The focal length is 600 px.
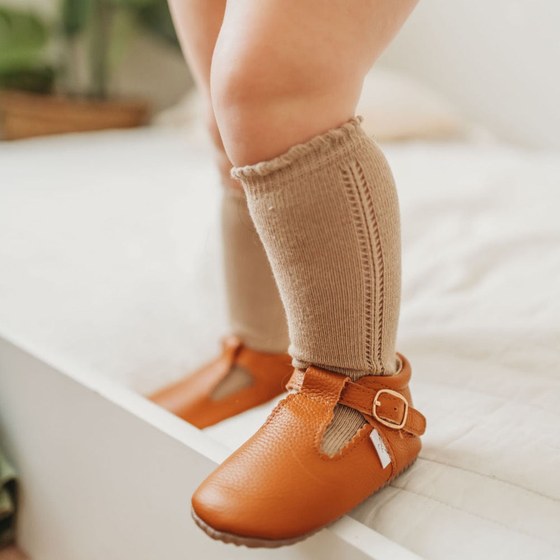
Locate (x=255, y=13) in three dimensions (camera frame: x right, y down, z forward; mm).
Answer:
(-17, -181, 409)

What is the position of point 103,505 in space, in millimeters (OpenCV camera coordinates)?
(-183, 234, 625)

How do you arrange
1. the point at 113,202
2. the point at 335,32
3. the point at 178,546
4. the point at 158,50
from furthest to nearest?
the point at 158,50
the point at 113,202
the point at 178,546
the point at 335,32

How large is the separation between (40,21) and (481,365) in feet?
6.64

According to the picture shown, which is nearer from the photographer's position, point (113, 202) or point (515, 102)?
point (113, 202)

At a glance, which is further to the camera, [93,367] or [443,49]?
[443,49]

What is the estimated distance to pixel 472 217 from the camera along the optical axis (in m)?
1.02

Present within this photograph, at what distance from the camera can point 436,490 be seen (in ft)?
1.52

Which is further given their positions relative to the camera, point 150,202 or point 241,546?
point 150,202

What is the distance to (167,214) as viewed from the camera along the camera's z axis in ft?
3.91

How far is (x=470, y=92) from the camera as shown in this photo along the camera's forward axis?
203 centimetres

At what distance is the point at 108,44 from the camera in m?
2.25

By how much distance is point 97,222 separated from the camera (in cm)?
114

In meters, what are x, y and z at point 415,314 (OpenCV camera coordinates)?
(0.17, 0.04, 0.75)

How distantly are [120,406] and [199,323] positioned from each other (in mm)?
297

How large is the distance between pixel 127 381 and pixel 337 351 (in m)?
0.36

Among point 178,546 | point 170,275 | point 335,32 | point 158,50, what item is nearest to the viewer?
point 335,32

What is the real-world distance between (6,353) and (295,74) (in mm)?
501

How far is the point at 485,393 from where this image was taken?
58cm

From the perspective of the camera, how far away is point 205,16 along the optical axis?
0.62 m

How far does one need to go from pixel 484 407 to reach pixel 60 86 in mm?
2252

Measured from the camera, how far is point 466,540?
1.35 ft
